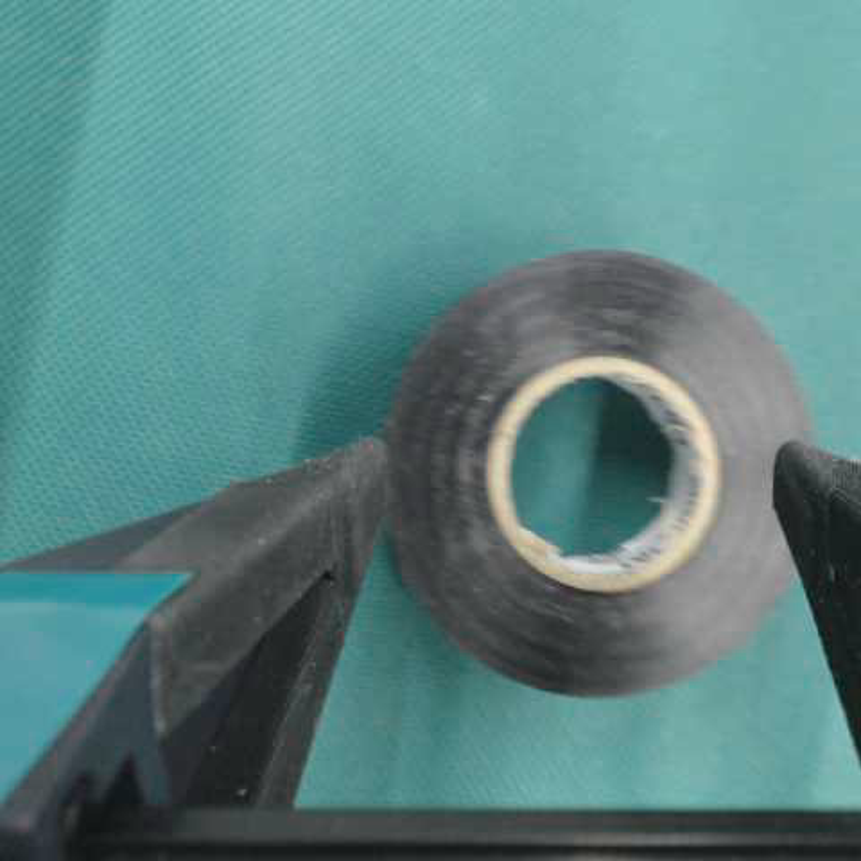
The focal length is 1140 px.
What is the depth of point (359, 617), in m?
0.19
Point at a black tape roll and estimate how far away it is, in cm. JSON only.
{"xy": [564, 313], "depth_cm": 18.1}
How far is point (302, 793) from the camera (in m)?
0.19
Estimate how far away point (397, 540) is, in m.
0.18
